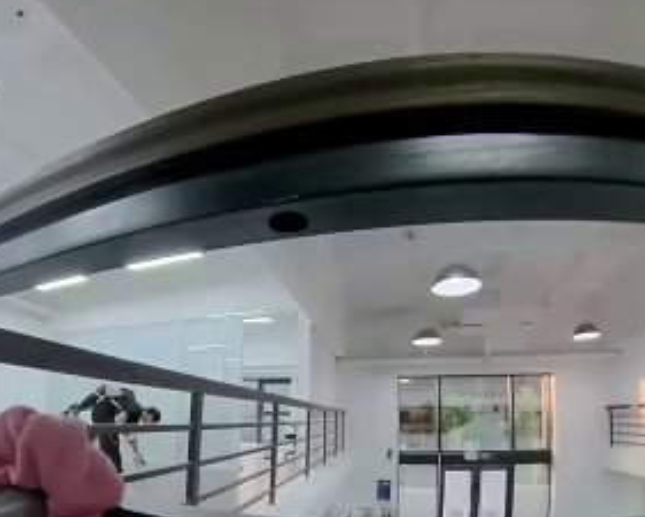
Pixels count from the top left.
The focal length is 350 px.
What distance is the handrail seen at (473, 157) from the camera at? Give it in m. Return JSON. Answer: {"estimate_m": 0.16}
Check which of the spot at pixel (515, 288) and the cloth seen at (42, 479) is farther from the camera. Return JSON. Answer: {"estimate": "spot at pixel (515, 288)"}
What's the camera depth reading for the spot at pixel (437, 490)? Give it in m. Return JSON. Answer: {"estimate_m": 5.75}
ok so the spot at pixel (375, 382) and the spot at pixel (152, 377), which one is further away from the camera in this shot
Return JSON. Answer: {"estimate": "spot at pixel (375, 382)"}
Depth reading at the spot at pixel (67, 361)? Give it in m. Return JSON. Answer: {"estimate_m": 0.73}
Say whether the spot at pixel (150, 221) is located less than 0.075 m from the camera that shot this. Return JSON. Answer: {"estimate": false}
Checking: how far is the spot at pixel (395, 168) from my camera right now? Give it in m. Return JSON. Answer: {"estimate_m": 0.16}
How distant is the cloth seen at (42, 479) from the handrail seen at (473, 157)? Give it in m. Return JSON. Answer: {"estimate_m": 0.25}
